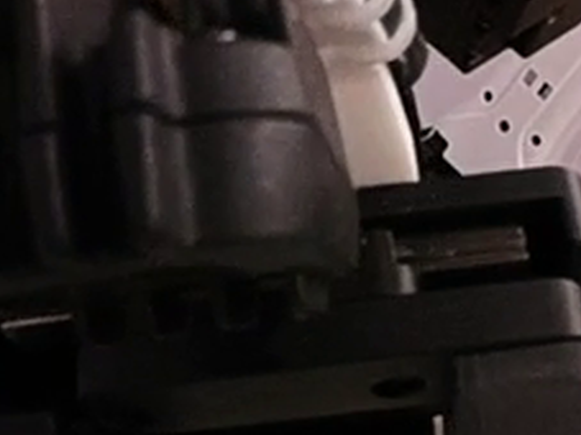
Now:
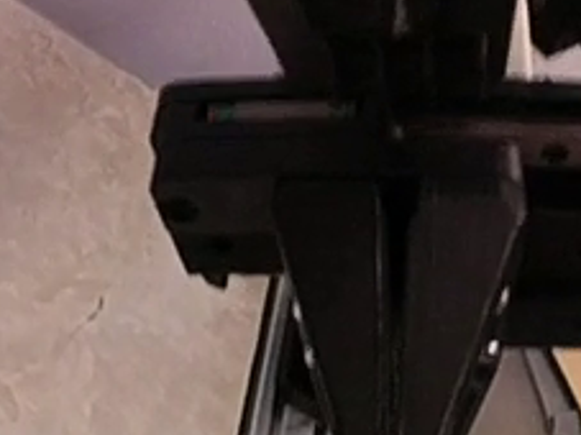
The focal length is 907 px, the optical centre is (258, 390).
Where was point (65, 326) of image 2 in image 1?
hidden
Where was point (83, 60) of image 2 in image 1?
hidden
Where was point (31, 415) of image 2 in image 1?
out of view
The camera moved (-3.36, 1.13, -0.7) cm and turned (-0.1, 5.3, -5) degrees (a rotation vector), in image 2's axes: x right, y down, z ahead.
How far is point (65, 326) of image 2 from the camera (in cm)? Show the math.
Match in image 1: hidden, so can't triangulate
Depth ≈ 45.3 cm
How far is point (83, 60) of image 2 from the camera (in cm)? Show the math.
Match in image 1: hidden, so can't triangulate
Depth ≈ 61.3 cm
